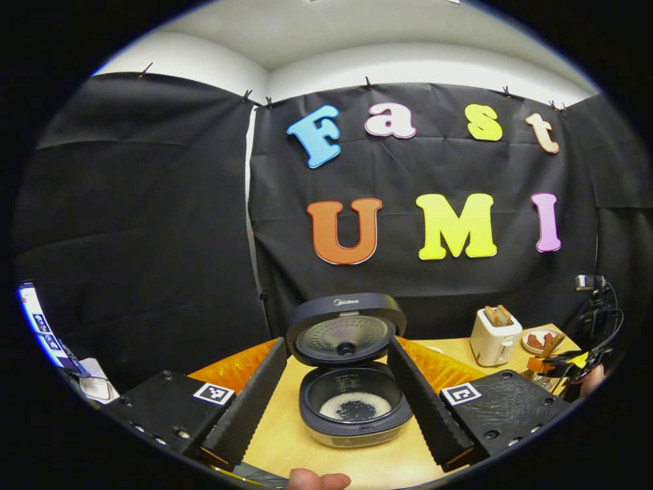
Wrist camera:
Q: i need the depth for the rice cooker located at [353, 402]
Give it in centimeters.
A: roughly 37.1 centimetres
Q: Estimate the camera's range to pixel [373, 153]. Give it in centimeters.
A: roughly 82.4 centimetres
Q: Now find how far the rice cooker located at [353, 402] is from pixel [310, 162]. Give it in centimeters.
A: roughly 99.4 centimetres
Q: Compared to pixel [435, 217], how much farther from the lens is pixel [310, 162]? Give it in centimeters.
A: roughly 12.8 centimetres
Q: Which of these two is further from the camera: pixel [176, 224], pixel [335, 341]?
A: pixel [176, 224]
